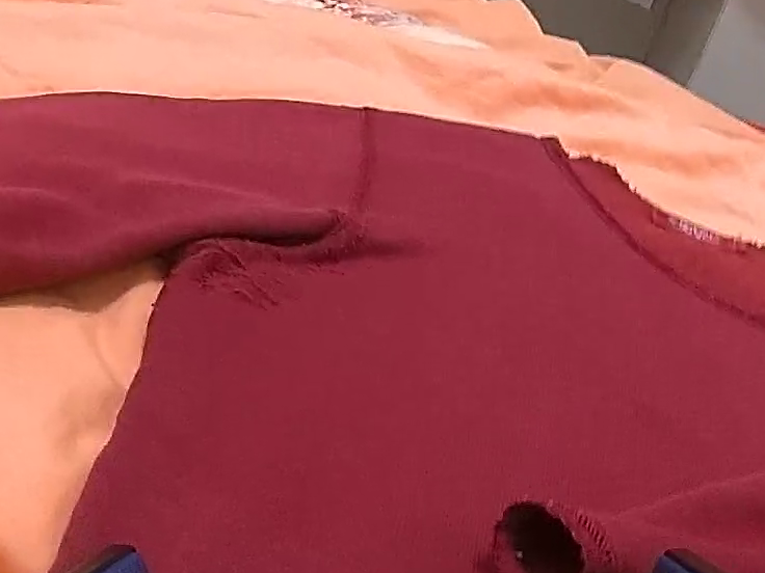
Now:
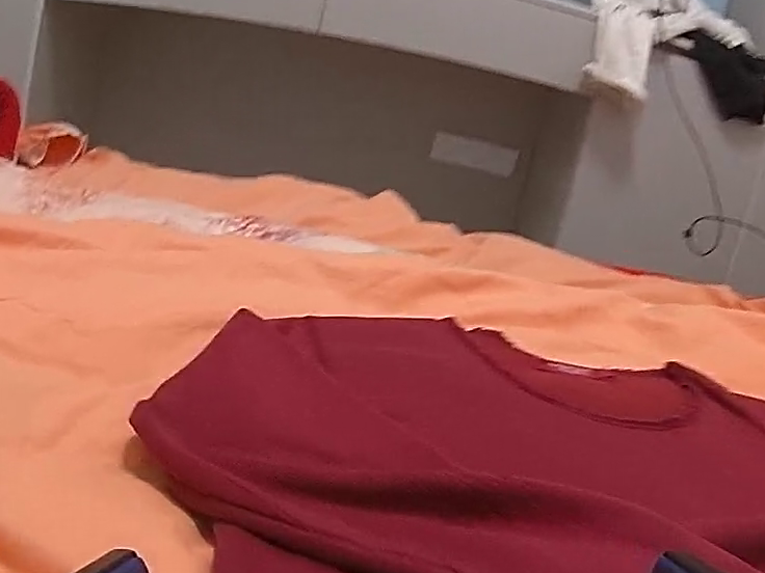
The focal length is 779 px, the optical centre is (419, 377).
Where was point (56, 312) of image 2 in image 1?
[44, 77]
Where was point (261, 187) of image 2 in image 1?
out of view
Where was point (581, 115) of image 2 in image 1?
out of view
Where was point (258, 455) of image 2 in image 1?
[232, 291]
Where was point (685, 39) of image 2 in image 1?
out of view
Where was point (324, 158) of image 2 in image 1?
out of view
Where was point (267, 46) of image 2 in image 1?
out of view
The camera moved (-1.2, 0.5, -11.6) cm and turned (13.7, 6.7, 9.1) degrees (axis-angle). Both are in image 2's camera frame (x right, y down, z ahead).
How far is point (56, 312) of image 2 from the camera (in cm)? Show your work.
Same point in image 1: (44, 77)
Lens distortion: too large to triangulate
Estimated depth ≈ 43.8 cm
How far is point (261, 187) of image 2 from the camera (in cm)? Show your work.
Same point in image 1: out of view, so can't triangulate
Estimated depth ≈ 119.0 cm
